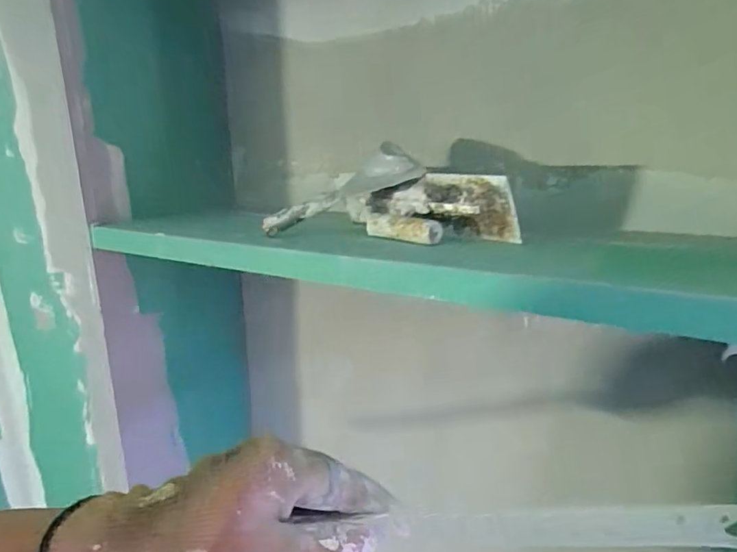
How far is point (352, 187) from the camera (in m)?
0.647
